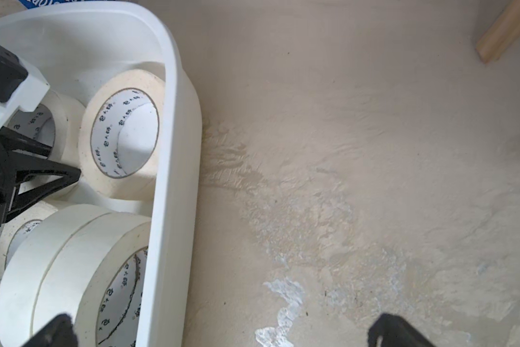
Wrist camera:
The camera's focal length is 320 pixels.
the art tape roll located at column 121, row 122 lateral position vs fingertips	left: 11.7 centimeters
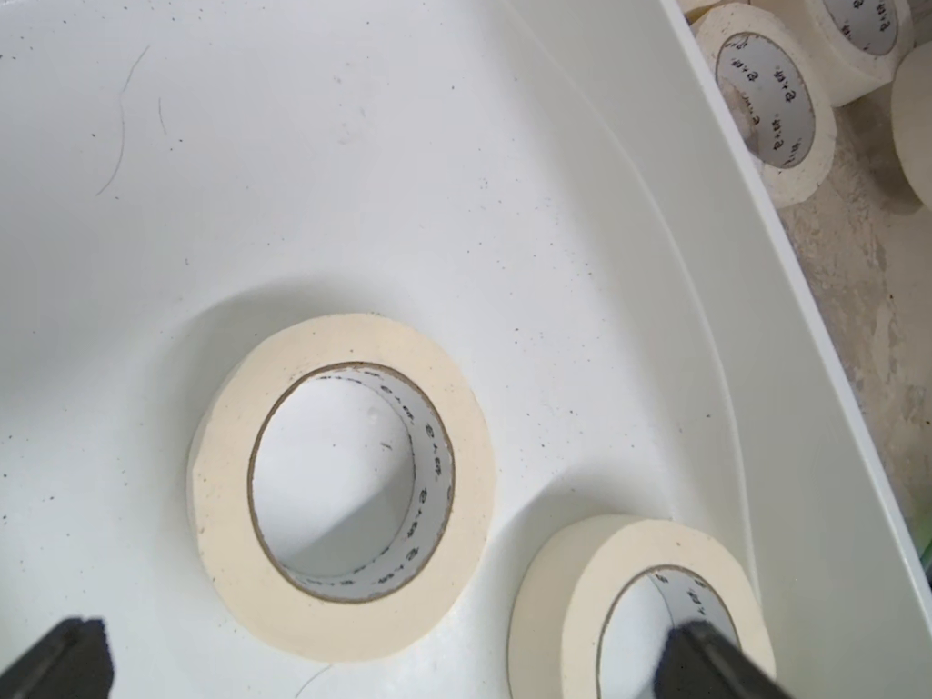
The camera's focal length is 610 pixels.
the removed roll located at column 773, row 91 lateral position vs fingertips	right: 23.8 centimeters
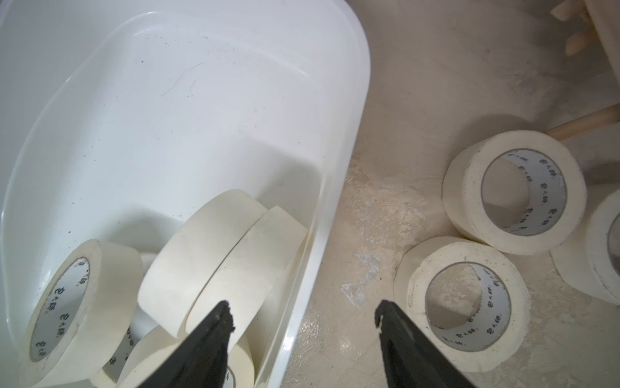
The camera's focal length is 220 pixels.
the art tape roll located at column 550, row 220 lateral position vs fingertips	right: 24.1 centimeters
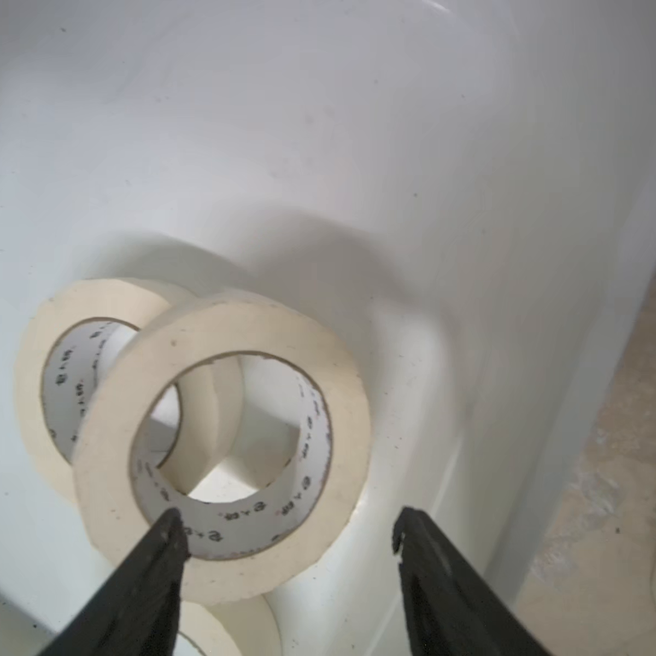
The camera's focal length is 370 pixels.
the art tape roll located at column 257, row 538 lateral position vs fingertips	left: 1.7 centimeters
